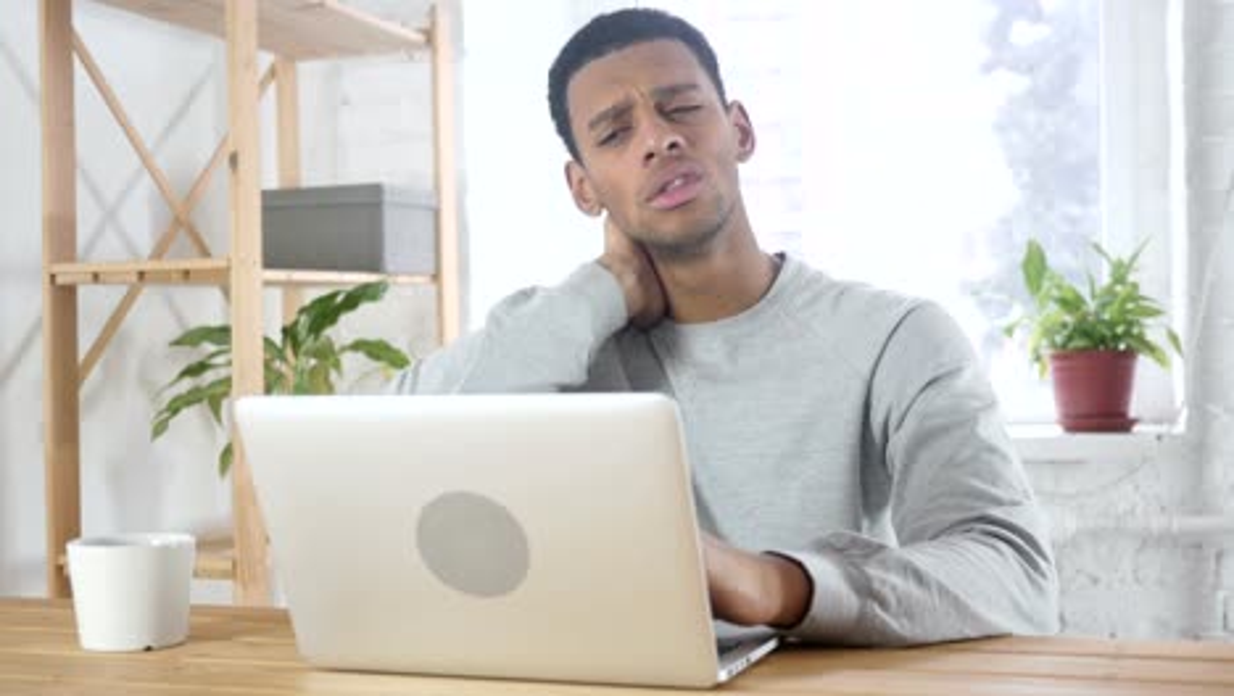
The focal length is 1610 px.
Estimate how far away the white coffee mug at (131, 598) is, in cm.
127.4
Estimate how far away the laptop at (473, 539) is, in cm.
106.5
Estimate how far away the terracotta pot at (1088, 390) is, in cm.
259.6
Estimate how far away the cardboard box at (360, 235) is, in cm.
264.1
